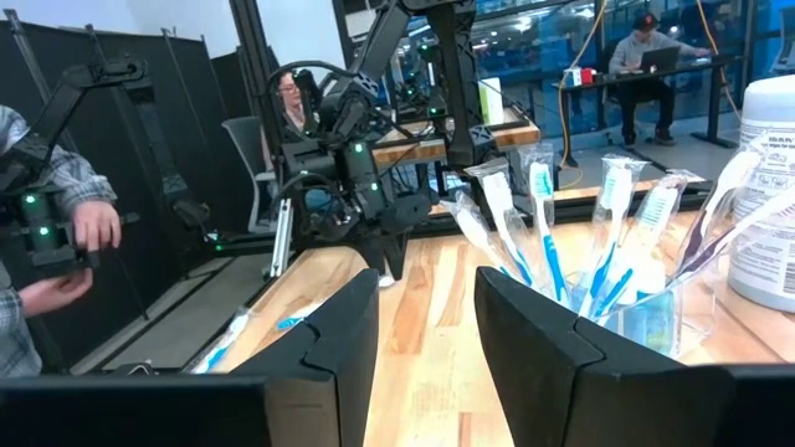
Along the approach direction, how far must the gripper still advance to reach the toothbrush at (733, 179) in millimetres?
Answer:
roughly 210 mm
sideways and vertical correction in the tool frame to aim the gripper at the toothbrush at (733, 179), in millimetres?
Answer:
right by 254 mm, then down by 24 mm
